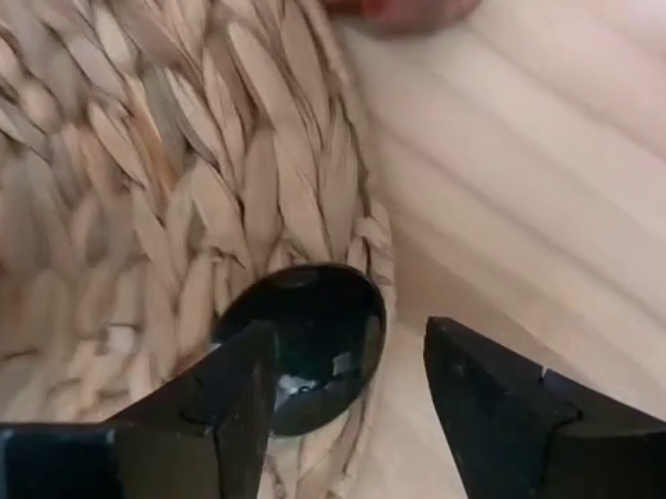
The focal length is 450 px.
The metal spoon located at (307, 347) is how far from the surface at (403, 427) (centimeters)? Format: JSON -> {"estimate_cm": 5.1}
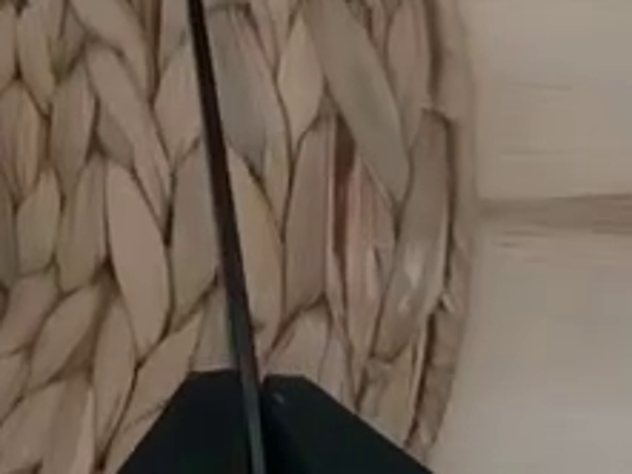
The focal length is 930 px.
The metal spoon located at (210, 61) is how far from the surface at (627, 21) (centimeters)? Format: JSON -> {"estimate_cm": 9.6}
